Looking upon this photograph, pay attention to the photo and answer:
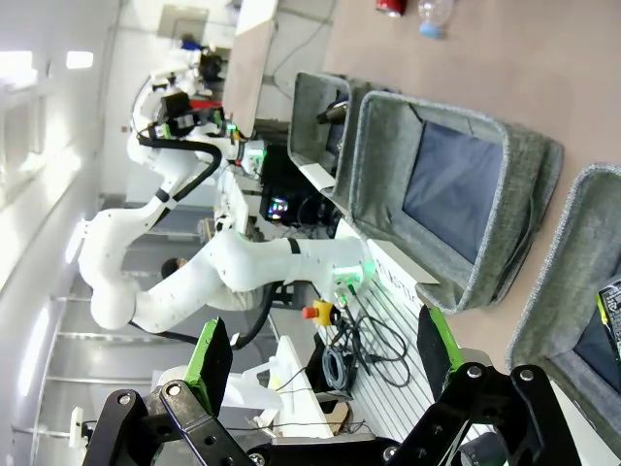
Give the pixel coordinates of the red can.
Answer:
(391, 7)

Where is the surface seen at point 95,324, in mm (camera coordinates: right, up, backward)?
(-2258, -891, -3164)

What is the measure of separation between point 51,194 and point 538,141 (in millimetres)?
4035

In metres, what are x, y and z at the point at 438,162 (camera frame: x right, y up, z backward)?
(0.192, 0.116, -0.503)

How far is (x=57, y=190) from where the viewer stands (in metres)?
3.16

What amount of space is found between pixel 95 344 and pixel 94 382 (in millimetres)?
498

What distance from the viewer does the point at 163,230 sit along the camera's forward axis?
5.12 metres

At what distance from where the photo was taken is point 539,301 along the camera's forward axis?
0.906 feet

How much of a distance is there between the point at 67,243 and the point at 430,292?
432.0cm

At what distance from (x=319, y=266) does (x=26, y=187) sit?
3.05m

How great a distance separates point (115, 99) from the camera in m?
4.58

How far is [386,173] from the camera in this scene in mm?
574

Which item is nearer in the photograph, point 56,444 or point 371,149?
point 371,149

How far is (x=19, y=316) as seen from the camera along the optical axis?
2.26 meters

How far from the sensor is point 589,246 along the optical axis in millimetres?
258

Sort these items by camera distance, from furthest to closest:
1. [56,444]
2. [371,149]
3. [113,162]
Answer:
1. [113,162]
2. [56,444]
3. [371,149]

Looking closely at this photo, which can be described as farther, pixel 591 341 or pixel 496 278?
pixel 496 278

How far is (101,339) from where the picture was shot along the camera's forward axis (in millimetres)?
3053
